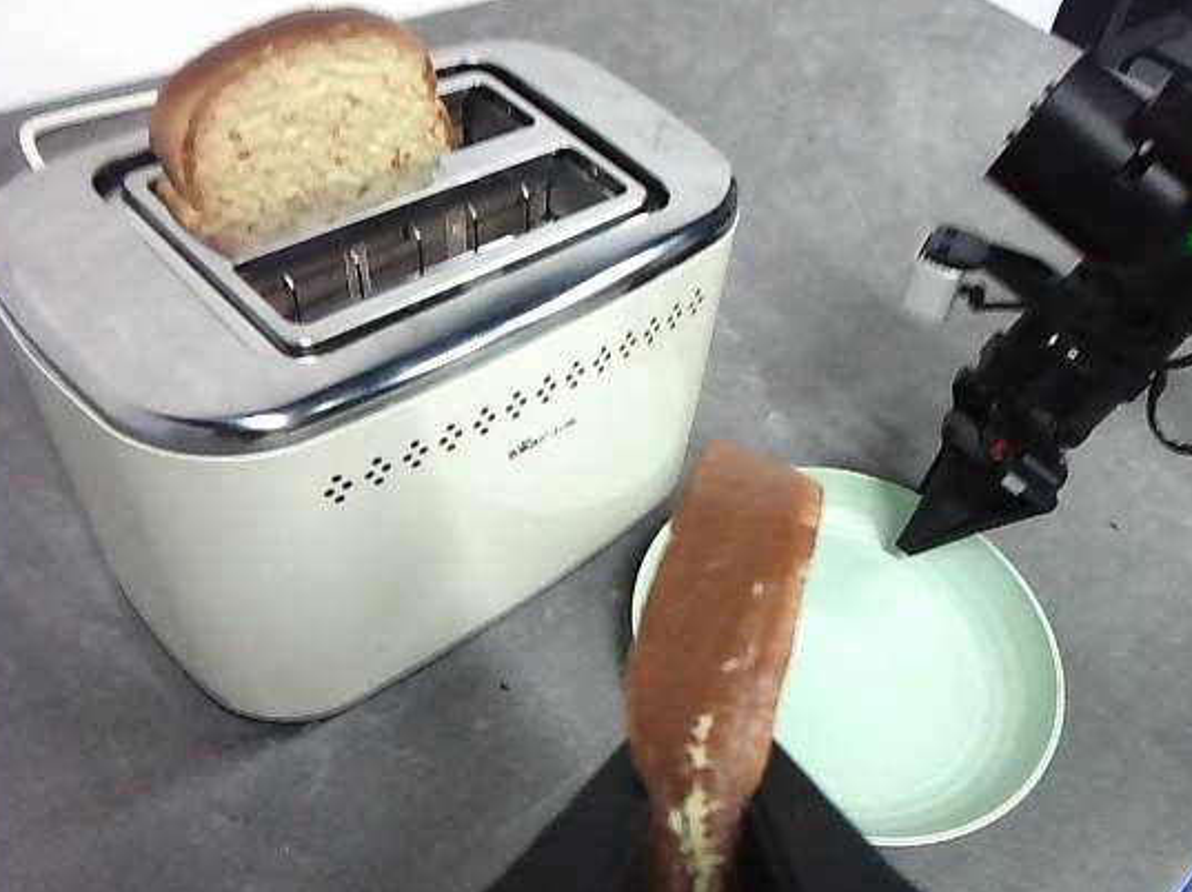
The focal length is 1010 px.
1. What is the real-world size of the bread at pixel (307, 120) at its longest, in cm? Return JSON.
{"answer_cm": 10.0}
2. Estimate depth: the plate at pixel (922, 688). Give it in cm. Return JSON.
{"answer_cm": 47.9}
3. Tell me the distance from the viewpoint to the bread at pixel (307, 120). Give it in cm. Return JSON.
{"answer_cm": 34.4}
